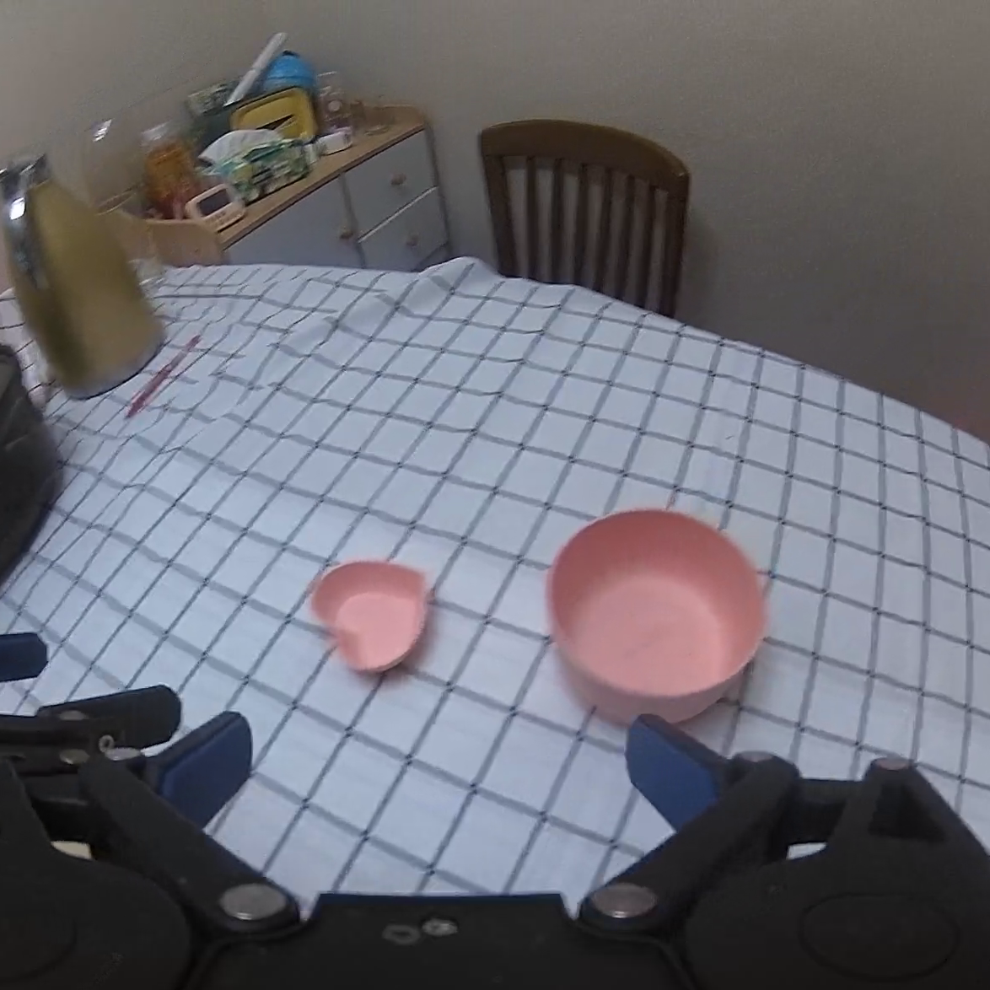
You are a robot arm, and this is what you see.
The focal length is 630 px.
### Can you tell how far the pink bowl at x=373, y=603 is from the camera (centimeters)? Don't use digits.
thirty-eight centimetres

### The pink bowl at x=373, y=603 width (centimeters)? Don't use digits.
six centimetres

